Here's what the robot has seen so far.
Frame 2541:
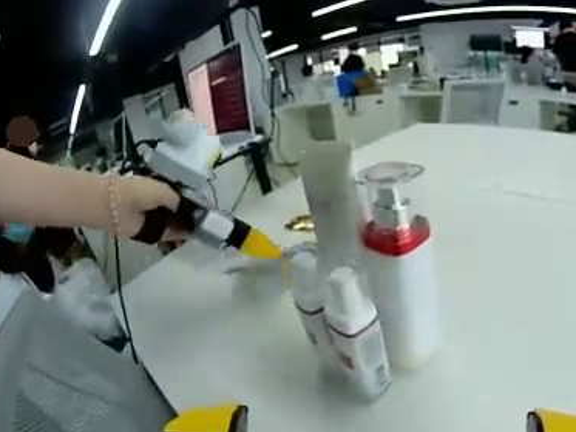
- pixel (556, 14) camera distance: 3.1 meters.
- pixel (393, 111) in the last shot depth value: 2.7 meters.
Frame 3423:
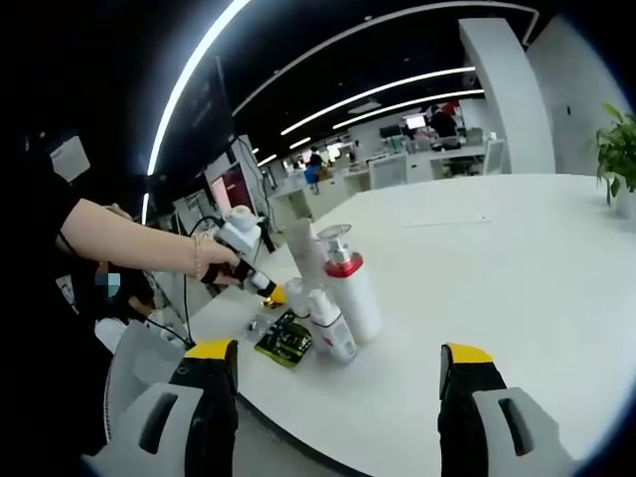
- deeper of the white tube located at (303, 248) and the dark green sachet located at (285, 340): The dark green sachet.
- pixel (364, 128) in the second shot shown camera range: 5.1 meters.
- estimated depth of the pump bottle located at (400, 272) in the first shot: 0.2 meters.
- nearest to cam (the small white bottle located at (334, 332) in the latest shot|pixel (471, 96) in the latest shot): The small white bottle located at (334, 332) in the latest shot.
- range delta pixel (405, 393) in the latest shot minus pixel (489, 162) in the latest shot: -1.2 meters.
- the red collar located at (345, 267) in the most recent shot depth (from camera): 0.2 meters.
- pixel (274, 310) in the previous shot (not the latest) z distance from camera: 0.4 meters.
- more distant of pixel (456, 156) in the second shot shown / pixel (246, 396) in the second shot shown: Pixel (456, 156) in the second shot shown.
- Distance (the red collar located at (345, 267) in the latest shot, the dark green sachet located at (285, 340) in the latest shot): 0.2 meters.
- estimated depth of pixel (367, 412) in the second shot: 0.2 meters.
